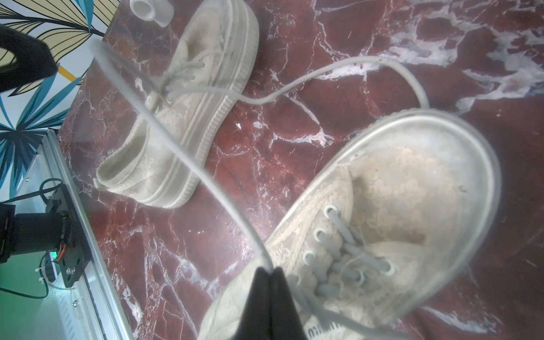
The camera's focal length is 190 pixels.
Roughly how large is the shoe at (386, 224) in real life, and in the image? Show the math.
True span: about 12.0 cm
Edges: (320, 301), (472, 127)
Span in pixels = sqrt((472 - 320)^2 + (301 - 127)^2) = 231 px
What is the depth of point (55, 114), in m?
0.50
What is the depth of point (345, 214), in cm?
12.2
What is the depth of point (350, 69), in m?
0.18
